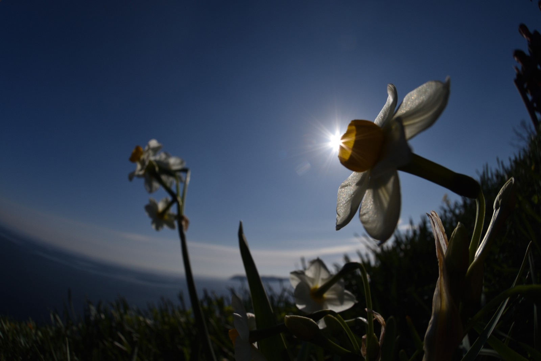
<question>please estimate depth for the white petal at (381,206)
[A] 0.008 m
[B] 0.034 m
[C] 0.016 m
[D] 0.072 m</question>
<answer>[D] 0.072 m</answer>
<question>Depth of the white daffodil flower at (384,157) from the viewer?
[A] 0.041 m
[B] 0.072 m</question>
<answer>[B] 0.072 m</answer>
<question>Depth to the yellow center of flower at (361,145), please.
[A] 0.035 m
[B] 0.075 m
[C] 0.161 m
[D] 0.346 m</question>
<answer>[B] 0.075 m</answer>
